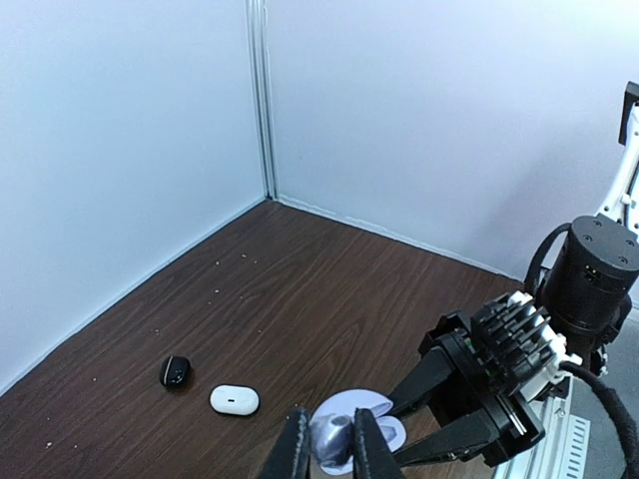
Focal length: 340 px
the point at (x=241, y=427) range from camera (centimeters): 39.4
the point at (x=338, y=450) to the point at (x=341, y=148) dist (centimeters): 72.8
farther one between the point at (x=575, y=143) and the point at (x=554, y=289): point at (x=575, y=143)
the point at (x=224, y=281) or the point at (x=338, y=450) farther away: point at (x=224, y=281)
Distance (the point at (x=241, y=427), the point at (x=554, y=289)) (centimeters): 39.6
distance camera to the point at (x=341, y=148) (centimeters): 75.7
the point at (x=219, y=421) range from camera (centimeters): 39.9
